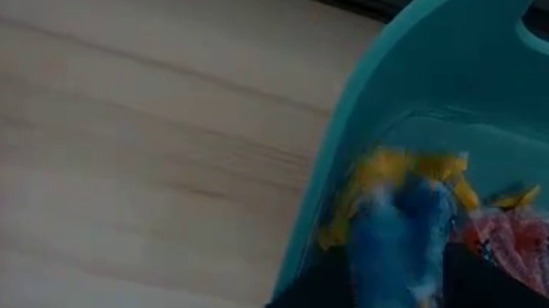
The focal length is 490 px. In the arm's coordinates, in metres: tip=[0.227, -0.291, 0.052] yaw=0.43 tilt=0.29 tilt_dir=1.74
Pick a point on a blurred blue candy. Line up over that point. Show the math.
Blurred blue candy: pixel (382, 244)
Where the gripper would land: (365, 234)
Offset right in the image ~ 0.005 m
Offset up in the image ~ -0.003 m
Image right, in the arm's axes = (cos(yaw), sin(yaw)) = (cos(0.43), sin(0.43)) = (0.909, 0.417)
Image up, in the arm's axes = (-sin(yaw), cos(yaw)) = (-0.417, 0.909)
Move = offset right * image right + offset up * image up = 0.005 * (0.909, 0.417) + (-0.003) * (-0.417, 0.909) = (0.006, -0.001) m
Target = tip + move = (0.227, -0.291) + (0.006, -0.001) = (0.233, -0.292) m
Length of the move = sqrt(0.006**2 + (-0.001)**2) = 0.006 m
Lined up before moving (within 0.02 m)? 0.006 < 0.02, so yes
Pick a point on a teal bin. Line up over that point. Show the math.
Teal bin: pixel (455, 24)
Where the gripper would land: (365, 234)
Offset right in the image ~ 0.013 m
Offset up in the image ~ 0.051 m
Image right, in the arm's axes = (cos(yaw), sin(yaw)) = (cos(0.43), sin(0.43)) = (0.909, 0.417)
Image up, in the arm's axes = (-sin(yaw), cos(yaw)) = (-0.417, 0.909)
Move = offset right * image right + offset up * image up = 0.013 * (0.909, 0.417) + 0.051 * (-0.417, 0.909) = (-0.009, 0.052) m
Target = tip + move = (0.227, -0.291) + (-0.009, 0.052) = (0.218, -0.239) m
Length of the move = sqrt((-0.009)**2 + 0.052**2) = 0.053 m
Lined up before moving (within 0.02 m)? 0.053 >= 0.02, so no
